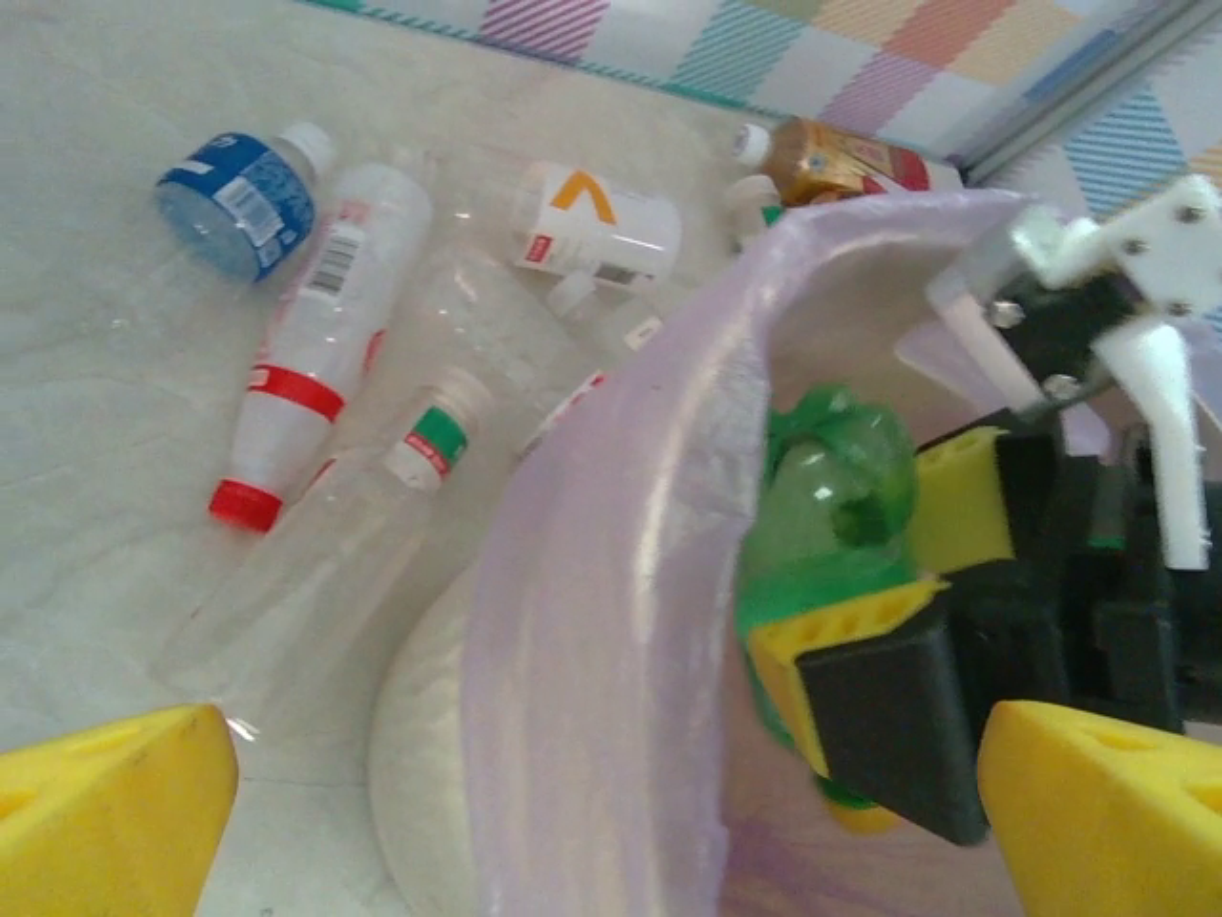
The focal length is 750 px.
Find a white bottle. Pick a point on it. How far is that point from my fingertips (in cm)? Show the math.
Where the fingertips would meet: at (606, 744), depth ≈ 9.3 cm
White bottle: at (329, 325), depth ≈ 37.4 cm
Forward = object depth - fingertip depth = 37.4 - 9.3 = 28.1 cm
Right of the fingertips ≈ -13.6 cm
Down from the fingertips ≈ -10.3 cm
Total distance = √(forward² + right² + down²) = √(28.1² + (-13.6)² + (-10.3)²) = 32.9 cm
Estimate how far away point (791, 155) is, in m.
0.599
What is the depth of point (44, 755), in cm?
7.6
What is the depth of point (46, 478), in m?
0.341
